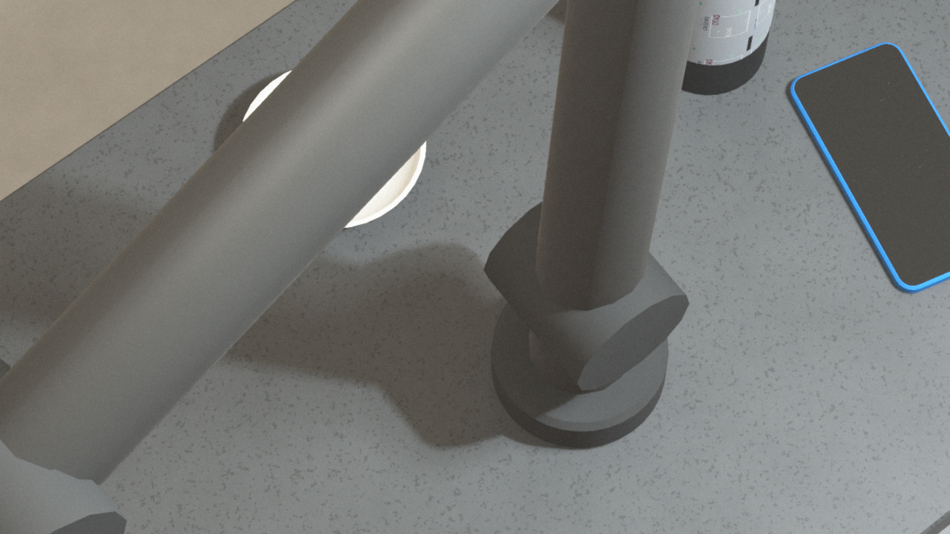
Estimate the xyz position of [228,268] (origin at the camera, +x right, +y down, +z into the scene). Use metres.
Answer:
(-0.102, 0.000, 1.251)

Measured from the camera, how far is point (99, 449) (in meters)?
1.26

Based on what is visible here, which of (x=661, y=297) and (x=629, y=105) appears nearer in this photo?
(x=629, y=105)

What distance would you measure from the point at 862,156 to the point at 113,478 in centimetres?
50.0

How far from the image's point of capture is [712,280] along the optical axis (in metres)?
1.86

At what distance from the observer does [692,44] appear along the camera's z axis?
1854 millimetres

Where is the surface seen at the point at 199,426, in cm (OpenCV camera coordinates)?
(-16.5, 9.5, 181.5)

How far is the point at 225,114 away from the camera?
6.241ft

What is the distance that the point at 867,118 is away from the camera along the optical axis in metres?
1.90

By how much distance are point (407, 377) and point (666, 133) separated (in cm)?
36.3

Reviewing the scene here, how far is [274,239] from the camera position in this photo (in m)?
1.25

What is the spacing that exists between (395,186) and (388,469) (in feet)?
0.59

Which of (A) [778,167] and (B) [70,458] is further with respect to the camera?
(A) [778,167]

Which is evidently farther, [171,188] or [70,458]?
[171,188]

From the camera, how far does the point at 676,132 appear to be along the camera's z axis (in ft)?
6.23

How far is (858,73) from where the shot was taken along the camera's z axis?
6.259 feet

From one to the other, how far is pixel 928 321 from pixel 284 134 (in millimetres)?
698
